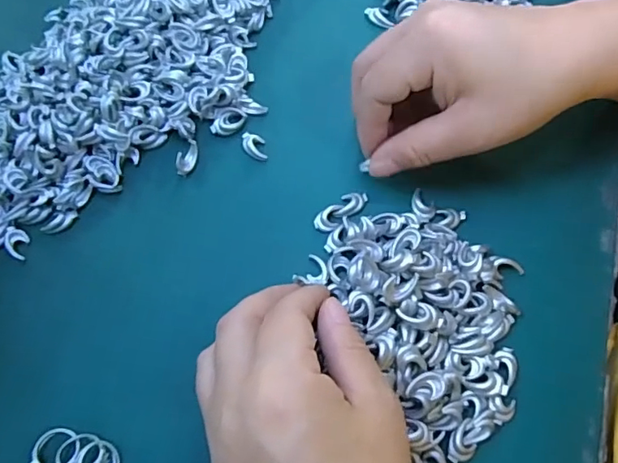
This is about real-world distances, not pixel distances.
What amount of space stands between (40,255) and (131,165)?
7.2cm

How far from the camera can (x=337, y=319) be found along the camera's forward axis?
0.24 metres

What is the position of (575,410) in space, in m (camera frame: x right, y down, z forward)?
(0.124, 0.084, 0.243)

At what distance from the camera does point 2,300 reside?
0.930ft

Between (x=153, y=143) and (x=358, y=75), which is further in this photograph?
(x=153, y=143)

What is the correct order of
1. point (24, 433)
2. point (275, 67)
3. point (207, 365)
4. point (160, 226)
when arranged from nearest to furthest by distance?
point (207, 365) < point (24, 433) < point (160, 226) < point (275, 67)

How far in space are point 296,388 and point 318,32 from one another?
244mm

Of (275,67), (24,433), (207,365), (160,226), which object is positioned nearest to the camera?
(207,365)

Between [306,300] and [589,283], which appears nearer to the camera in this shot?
[306,300]

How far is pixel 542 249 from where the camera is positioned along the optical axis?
0.27 m

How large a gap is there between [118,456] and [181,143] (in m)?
0.17

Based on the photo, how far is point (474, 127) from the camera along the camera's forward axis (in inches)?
9.42

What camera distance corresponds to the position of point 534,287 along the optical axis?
0.866 ft

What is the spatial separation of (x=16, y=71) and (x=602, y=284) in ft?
1.22

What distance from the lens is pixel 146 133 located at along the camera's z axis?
0.31 meters

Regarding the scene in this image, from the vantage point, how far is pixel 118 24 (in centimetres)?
32.2

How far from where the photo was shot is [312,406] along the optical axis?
0.18 meters

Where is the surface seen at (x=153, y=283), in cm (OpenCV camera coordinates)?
(-8.6, 2.8, 28.6)

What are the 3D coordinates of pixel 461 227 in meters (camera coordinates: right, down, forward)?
(0.082, -0.002, 0.278)

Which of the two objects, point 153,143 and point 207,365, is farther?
point 153,143

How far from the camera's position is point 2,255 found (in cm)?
29.4

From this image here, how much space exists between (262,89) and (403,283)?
0.15 m

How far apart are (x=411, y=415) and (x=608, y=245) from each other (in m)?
0.14
